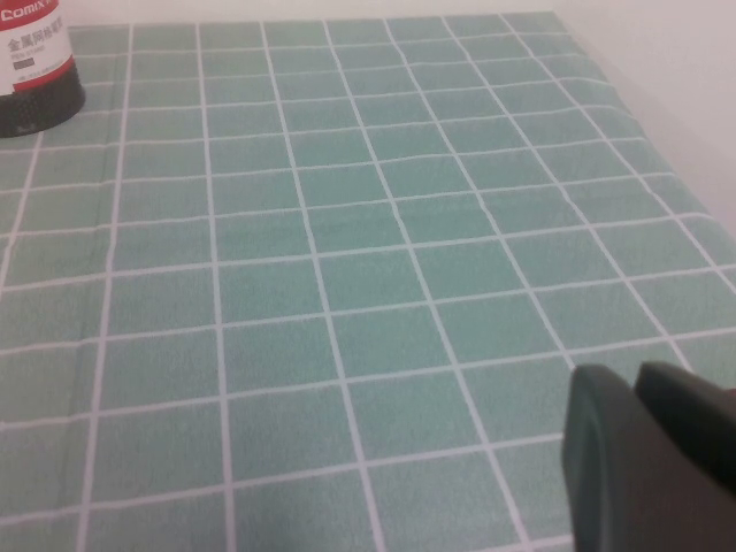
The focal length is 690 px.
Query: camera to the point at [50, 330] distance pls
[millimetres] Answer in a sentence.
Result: From the lens, the point at [50, 330] is about 327 millimetres away.
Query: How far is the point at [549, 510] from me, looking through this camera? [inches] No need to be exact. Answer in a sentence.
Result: From the lens, the point at [549, 510] is about 11 inches away.
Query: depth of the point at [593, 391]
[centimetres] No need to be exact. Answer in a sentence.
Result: The point at [593, 391] lies at roughly 11 centimetres from the camera.
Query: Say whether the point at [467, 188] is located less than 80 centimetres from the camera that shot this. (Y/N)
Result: Y.
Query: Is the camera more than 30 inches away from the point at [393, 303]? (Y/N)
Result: N.
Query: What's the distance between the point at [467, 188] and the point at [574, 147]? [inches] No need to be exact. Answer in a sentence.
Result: The point at [467, 188] and the point at [574, 147] sit about 4 inches from each other.
